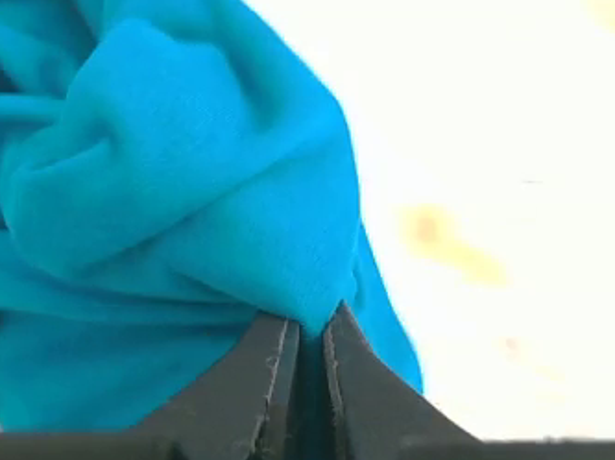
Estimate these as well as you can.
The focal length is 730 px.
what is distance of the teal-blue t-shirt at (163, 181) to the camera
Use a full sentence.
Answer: The distance between the lens and the teal-blue t-shirt at (163, 181) is 13.0 centimeters.
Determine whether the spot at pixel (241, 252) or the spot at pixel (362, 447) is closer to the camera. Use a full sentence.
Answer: Between the spot at pixel (362, 447) and the spot at pixel (241, 252), the nearer to the camera turns out to be the spot at pixel (362, 447).
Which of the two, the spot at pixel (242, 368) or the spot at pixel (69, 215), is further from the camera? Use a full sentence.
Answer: In this photo, of the spot at pixel (242, 368) and the spot at pixel (69, 215), the more distant one is the spot at pixel (69, 215).
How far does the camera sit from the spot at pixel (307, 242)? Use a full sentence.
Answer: Looking through the camera, the spot at pixel (307, 242) is about 13.1 centimeters away.
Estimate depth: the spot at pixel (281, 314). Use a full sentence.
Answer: The spot at pixel (281, 314) has a depth from the camera of 12.5 centimeters.
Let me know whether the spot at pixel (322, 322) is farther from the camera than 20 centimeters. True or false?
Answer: False
